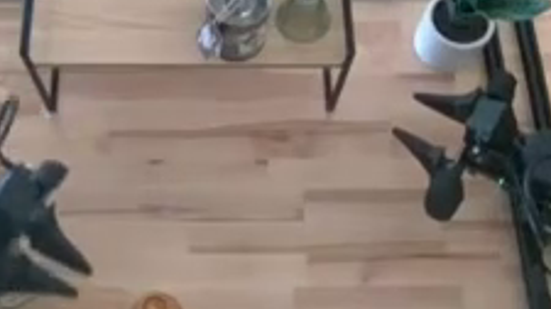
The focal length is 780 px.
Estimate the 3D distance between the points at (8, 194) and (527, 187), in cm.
56.4
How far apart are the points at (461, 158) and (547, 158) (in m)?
0.120
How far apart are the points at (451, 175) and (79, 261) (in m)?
0.422
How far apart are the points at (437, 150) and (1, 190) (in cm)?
49.8
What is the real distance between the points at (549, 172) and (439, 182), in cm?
12.2
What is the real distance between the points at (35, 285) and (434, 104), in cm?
52.1
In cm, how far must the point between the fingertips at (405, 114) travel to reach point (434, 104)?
3.7
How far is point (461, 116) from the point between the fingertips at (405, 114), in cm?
6.6
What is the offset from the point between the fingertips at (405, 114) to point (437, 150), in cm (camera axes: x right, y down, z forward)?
2.0, 4.1, -5.8
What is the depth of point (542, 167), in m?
0.784
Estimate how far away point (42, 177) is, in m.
0.790
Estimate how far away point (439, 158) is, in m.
0.886
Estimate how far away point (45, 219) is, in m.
0.766
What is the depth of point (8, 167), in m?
0.738
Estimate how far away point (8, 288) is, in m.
0.757
